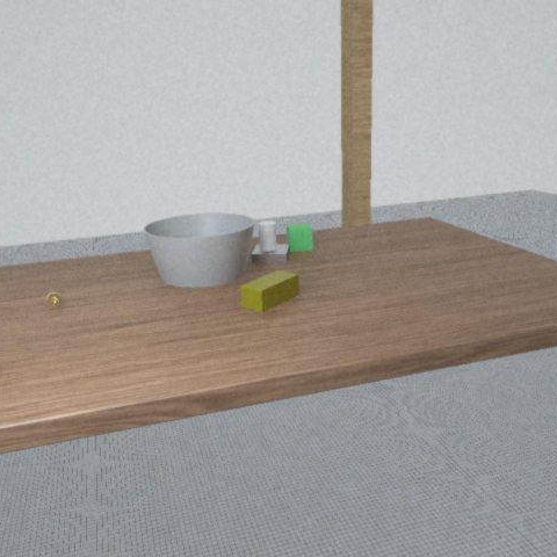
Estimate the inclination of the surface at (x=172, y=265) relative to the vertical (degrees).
14 deg
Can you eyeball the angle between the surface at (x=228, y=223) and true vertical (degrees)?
12 deg
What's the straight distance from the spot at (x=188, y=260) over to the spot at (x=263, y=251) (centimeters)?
19.0 cm
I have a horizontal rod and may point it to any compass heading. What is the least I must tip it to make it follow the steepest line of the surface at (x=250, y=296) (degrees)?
90 deg
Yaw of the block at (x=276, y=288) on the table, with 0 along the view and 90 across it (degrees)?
39 deg
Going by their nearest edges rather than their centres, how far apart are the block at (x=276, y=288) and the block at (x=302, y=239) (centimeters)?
21.6 cm
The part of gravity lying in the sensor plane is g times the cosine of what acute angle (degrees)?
18 deg
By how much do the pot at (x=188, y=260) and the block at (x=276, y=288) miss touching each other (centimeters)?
7.9 cm
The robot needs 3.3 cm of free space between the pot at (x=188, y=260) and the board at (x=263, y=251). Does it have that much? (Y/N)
N
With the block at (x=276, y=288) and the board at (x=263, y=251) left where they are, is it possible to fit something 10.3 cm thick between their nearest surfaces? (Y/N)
Y
